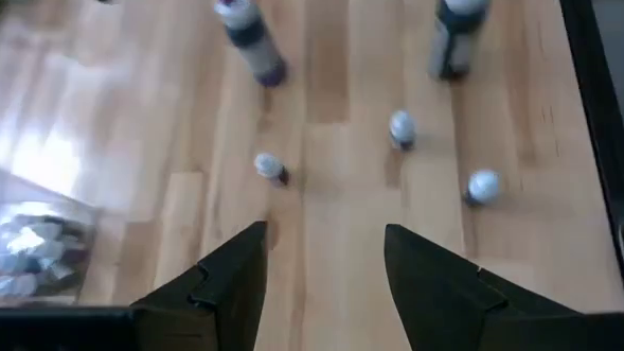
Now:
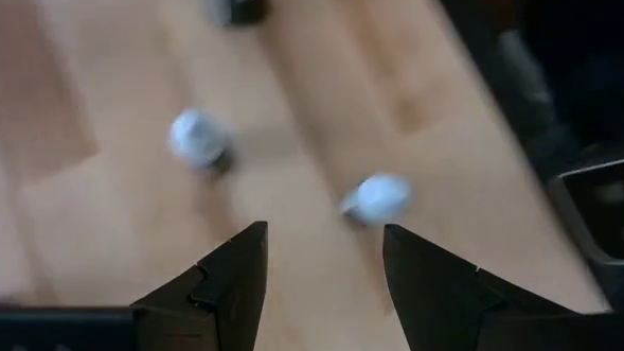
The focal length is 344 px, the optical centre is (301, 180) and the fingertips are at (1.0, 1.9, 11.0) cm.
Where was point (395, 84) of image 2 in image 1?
[529, 140]
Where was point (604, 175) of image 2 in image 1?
out of view
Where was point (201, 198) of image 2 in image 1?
[388, 161]
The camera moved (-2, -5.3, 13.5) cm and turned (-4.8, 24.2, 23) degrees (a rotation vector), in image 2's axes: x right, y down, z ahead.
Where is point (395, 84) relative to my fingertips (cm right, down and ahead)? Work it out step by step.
Same point in image 1: (529, 140)
Lens distortion: small
With the camera's turn undone = (529, 140) rotated by (4.8, -24.2, -23) degrees = (330, 70)
Shift in x = 330 - 395 = -65 px
Pixels from centre = 330 - 301 = 29 px
Depth = (focal length × move right - pixels from centre × move ahead) / shift = (344 × (-2) - 29 × 13.5) / (-65) = (-688 - 391.5) / (-65) = -1079.5 / (-65) = 16.6 cm
Right of the camera = (x - centre x) × depth / focal length = (395 - 301) × 16.6 / 344 = 4.5 cm
Down from the camera = (y - centre y) × depth / focal length = (84 - 180) × 16.6 / 344 = -4.6 cm
From the fingertips = (right, down, depth) - fingertips = (4.5, -4.6, 16.6) - (1.0, 1.9, 11.0) = (3.5, -6.5, 5.6) cm
If I closed now, would that point be between the fingertips? no
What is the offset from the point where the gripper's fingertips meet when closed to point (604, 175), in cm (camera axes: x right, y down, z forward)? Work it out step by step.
Same point in image 1: out of view, so can't triangulate
Depth ≈ 13.3 cm
Right of the camera ≈ 11.9 cm
Down from the camera ≈ -0.2 cm
From the fingertips = (right, down, depth) - fingertips = (11.9, -0.2, 13.3) - (1.0, 1.9, 11.0) = (10.9, -2.1, 2.3) cm
If I closed now, would that point be between the fingertips? no
